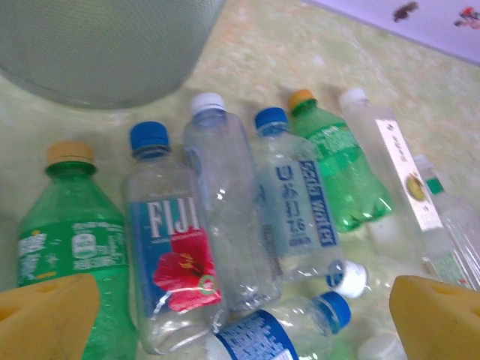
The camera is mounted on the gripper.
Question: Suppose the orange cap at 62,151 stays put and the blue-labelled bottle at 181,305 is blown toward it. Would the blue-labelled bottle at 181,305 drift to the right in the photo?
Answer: No

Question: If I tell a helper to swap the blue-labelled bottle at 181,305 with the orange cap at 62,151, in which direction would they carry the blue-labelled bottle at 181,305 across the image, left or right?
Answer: Left

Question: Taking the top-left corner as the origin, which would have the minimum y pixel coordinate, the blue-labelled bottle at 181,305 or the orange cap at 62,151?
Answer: The orange cap

